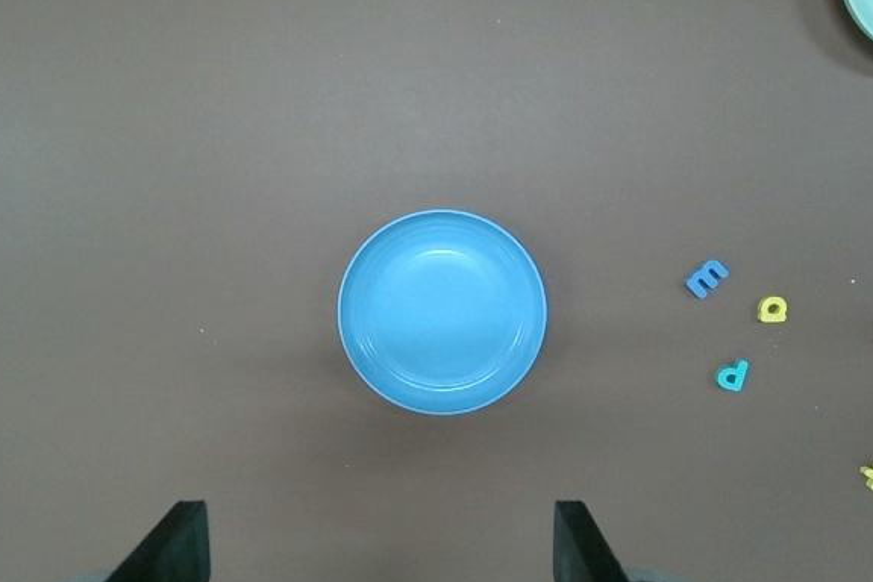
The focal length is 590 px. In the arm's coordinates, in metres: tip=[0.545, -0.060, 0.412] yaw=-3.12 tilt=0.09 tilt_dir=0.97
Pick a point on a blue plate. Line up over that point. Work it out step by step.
Blue plate: pixel (440, 300)
Where the gripper would land: (431, 287)
Error right in the image ≈ 0.008 m
Error up in the image ≈ -0.013 m
Image right, in the arm's axes = (cos(yaw), sin(yaw)) = (cos(-3.12), sin(-3.12)) = (-1.000, -0.022)
Image up, in the arm's axes = (-sin(yaw), cos(yaw)) = (0.022, -1.000)
Move = error right * image right + error up * image up = 0.008 * (-1.000, -0.022) + (-0.013) * (0.022, -1.000) = (-0.008, 0.013) m
Goal = tip + move = (0.545, -0.060) + (-0.008, 0.013) = (0.537, -0.047) m
Distance to move = sqrt((-0.008)^2 + 0.013^2) = 0.015 m
Lined up to begin with (within 0.02 m)? 0.015 < 0.02, so yes
